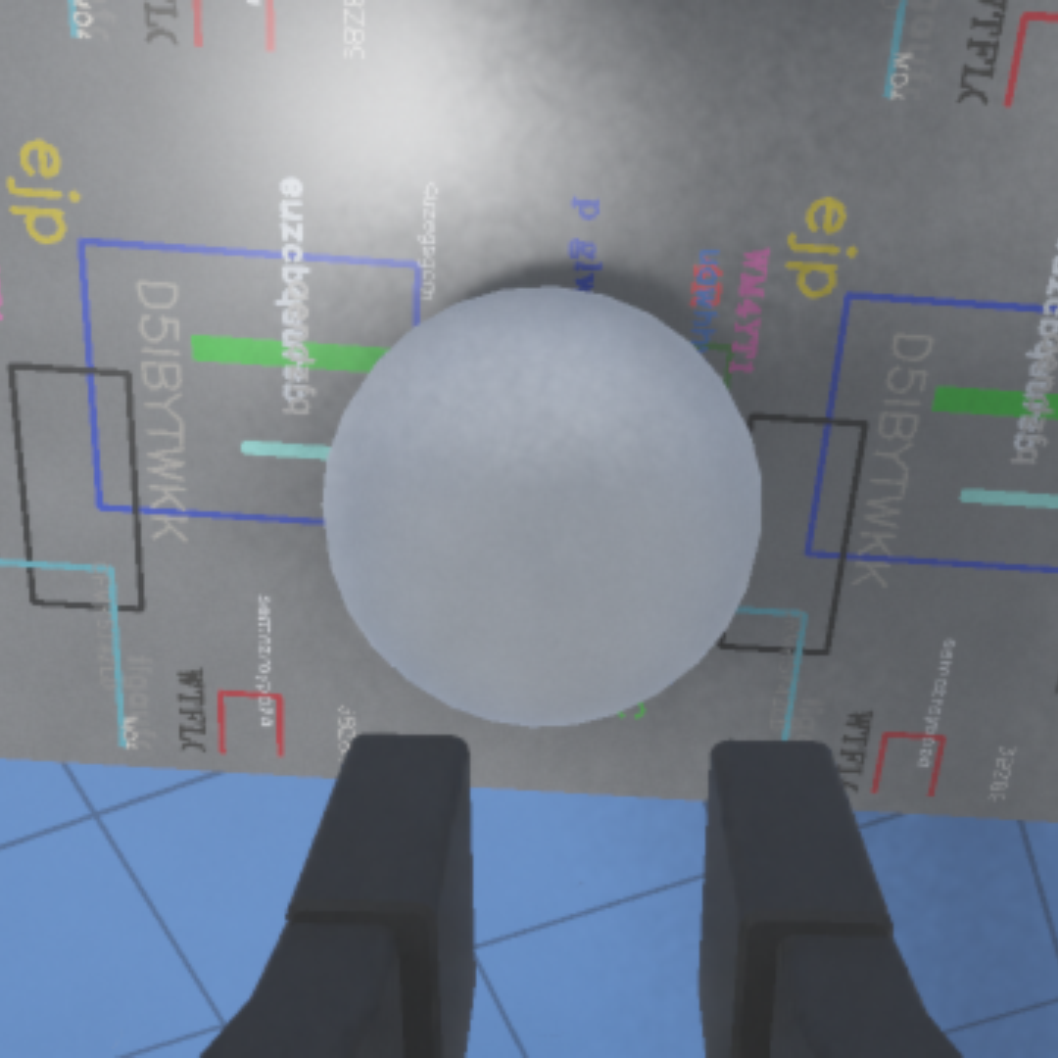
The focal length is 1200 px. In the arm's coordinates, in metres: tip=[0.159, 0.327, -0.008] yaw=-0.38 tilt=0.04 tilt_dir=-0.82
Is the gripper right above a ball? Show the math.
Ball: at (542, 506)
Where the gripper would land: (579, 659)
Gap right in the image: about -0.004 m
Gap up in the image: about 0.018 m
Image right, in the arm's axes = (cos(yaw), sin(yaw)) = (cos(-0.38), sin(-0.38)) = (0.929, -0.371)
Image up, in the arm's axes = (-sin(yaw), cos(yaw)) = (0.371, 0.929)
Move = gap right * image right + gap up * image up = -0.004 * (0.929, -0.371) + 0.018 * (0.371, 0.929) = (0.003, 0.018) m
New position = tip + move = (0.159, 0.327) + (0.003, 0.018) = (0.162, 0.345) m
Distance to move = sqrt(0.003^2 + 0.018^2) = 0.018 m
Lined up (within 0.02 m)? 0.018 < 0.02, so yes
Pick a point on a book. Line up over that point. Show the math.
Book: at (318, 180)
Where the gripper would land: (579, 659)
Gap right in the image: about -0.036 m
Gap up in the image: about 0.047 m
Image right, in the arm's axes = (cos(yaw), sin(yaw)) = (cos(-0.38), sin(-0.38)) = (0.929, -0.371)
Image up, in the arm's axes = (-sin(yaw), cos(yaw)) = (0.371, 0.929)
Move = gap right * image right + gap up * image up = -0.036 * (0.929, -0.371) + 0.047 * (0.371, 0.929) = (-0.016, 0.057) m
New position = tip + move = (0.159, 0.327) + (-0.016, 0.057) = (0.143, 0.384) m
Distance to move = sqrt((-0.016)^2 + 0.057^2) = 0.059 m
Lined up already (within 0.02 m)? 0.059 >= 0.02, so no
